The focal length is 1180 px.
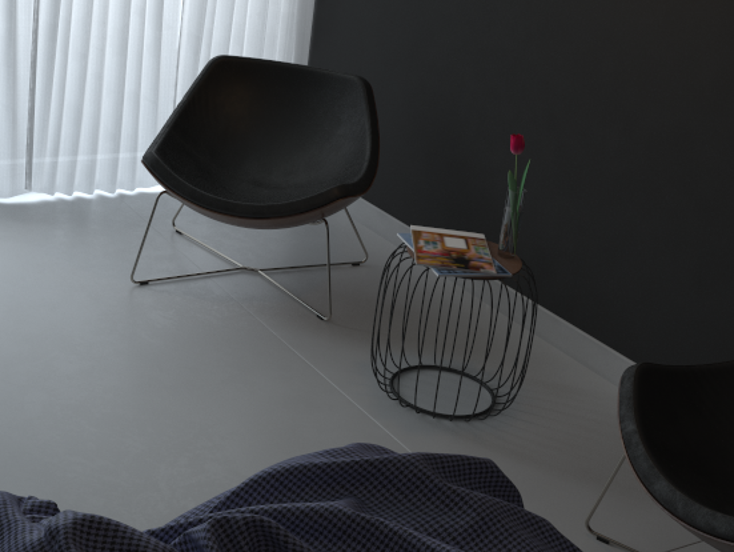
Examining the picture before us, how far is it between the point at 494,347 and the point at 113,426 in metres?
1.34

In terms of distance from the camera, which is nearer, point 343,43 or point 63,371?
point 63,371

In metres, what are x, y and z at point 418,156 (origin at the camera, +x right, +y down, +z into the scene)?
(0.20, -0.45, 4.45)

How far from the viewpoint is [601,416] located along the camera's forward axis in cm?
355

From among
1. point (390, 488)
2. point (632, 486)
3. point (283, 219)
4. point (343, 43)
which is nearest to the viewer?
point (390, 488)

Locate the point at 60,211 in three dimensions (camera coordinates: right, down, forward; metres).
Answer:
(-1.19, -0.25, 4.48)

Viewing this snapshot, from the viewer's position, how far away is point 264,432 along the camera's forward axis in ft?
10.4

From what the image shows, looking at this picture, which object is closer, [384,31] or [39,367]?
[39,367]

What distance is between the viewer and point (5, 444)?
2941 mm

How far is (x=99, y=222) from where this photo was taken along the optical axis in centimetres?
443

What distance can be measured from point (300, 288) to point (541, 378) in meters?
0.89

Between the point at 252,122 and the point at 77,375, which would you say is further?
the point at 252,122

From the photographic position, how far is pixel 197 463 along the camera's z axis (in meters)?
3.00

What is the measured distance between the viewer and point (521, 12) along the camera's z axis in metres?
3.90

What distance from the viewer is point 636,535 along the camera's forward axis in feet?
9.85

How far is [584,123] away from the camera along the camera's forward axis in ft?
12.2

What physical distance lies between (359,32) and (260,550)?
329cm

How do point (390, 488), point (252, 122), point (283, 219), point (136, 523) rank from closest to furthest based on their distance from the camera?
point (390, 488) < point (136, 523) < point (283, 219) < point (252, 122)

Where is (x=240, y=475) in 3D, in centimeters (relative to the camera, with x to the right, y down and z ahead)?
(-32, 49, 298)

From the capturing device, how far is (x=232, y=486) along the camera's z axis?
2.93 metres

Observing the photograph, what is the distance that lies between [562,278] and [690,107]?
2.49ft

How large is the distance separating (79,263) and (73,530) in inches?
101

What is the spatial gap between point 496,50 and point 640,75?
645 millimetres
